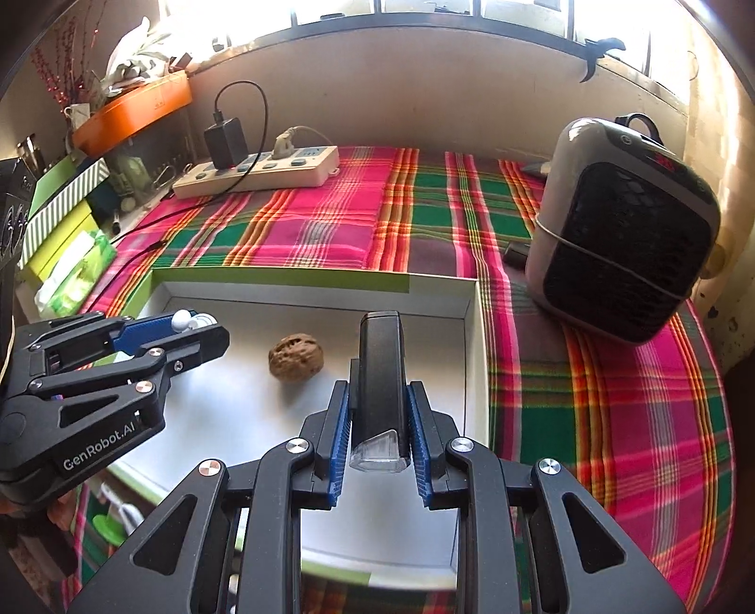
Width across the walnut, please. In centimetres, please. Tell me briefly. It's about 3 cm across.
